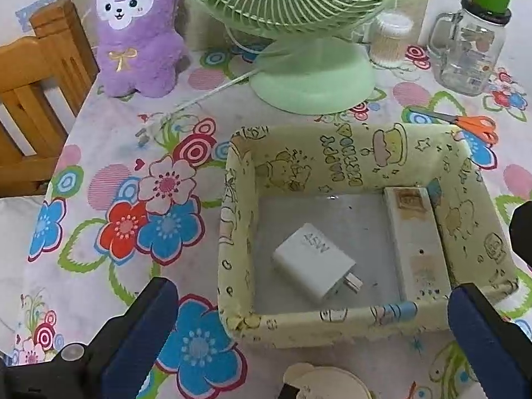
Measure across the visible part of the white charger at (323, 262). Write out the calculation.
True size ≈ 4.6 cm
Opposite edges: (300, 288), (338, 247)
Apparent size = sqrt((338 - 300)^2 + (288 - 247)^2) = 56 px
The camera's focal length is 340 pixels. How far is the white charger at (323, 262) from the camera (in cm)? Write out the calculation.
Distance from the camera = focal length * true size / apparent size = 340 * 4.6 / 56 = 27.9 cm
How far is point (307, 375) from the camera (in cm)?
24.2
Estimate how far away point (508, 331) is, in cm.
7.7
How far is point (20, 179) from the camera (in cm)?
61.5
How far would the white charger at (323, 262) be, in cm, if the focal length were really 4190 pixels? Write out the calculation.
Distance from the camera = focal length * true size / apparent size = 4190 * 4.6 / 56 = 344.2 cm
